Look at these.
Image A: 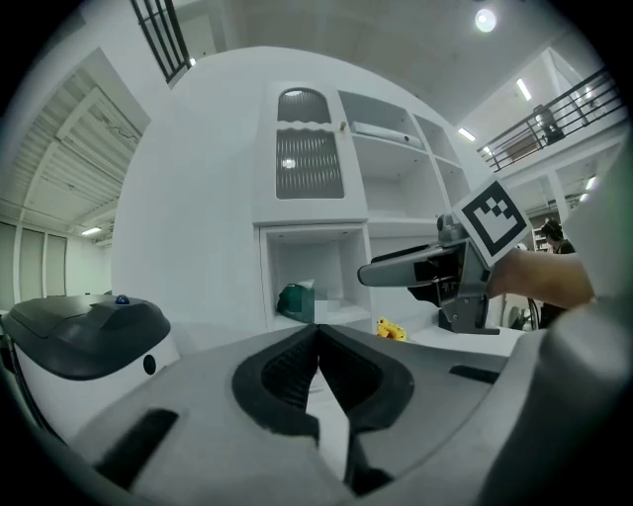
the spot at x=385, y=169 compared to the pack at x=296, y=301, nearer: the pack at x=296, y=301
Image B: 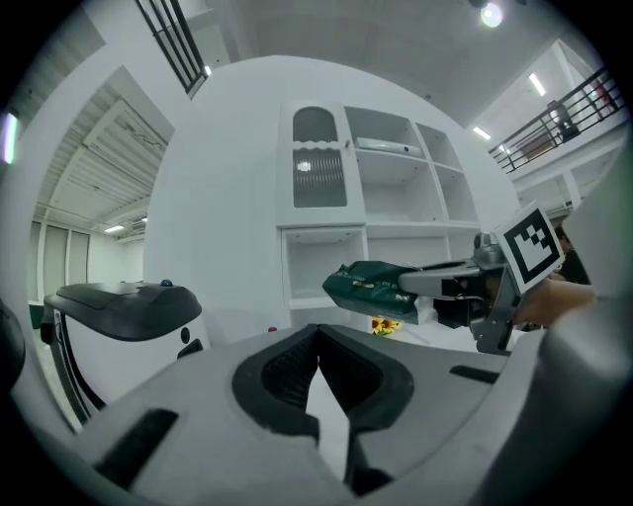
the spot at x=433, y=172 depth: 54.9 cm
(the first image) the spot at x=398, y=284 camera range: 15.1 cm
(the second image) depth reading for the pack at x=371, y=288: 20.4 cm
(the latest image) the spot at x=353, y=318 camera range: 63.0 cm
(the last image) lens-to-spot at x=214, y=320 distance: 68.1 cm
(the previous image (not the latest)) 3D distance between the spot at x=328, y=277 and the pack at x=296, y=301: 25.8 cm
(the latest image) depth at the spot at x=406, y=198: 77.0 cm
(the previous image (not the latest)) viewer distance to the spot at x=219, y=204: 59.2 cm
